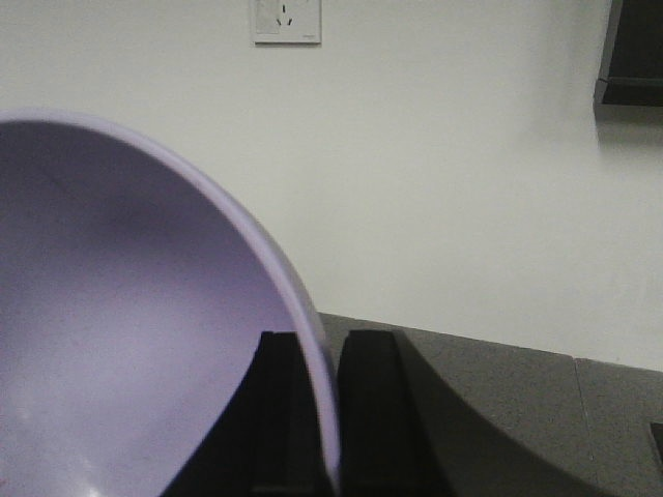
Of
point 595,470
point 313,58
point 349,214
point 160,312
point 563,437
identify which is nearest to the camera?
point 160,312

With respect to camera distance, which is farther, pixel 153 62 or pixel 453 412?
pixel 153 62

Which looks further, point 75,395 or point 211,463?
point 75,395

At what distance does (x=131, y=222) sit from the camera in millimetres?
141

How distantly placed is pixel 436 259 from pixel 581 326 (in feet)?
0.624

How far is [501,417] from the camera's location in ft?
1.770

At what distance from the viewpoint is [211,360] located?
15.0 cm

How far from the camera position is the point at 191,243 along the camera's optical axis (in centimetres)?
14.0

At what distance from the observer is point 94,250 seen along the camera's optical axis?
0.148 m

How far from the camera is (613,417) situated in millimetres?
541

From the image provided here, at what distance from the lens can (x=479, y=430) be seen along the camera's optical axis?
0.251 feet

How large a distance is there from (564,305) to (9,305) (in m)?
0.615

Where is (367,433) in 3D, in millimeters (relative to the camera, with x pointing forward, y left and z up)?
(82, -6, -32)

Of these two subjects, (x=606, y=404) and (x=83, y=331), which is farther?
(x=606, y=404)

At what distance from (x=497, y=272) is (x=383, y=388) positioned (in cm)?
58.7

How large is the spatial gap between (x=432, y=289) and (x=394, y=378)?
0.599 metres

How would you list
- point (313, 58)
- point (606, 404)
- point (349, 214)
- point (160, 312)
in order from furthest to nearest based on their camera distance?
1. point (349, 214)
2. point (313, 58)
3. point (606, 404)
4. point (160, 312)

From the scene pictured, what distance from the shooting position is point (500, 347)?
664 millimetres

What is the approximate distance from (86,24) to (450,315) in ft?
2.111

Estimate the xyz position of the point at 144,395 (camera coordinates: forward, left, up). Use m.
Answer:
(0.157, 0.057, -0.049)

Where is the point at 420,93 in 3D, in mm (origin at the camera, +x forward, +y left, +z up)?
(609, -104, 165)

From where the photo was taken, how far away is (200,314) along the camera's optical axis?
149 millimetres

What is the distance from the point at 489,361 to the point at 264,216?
361 mm
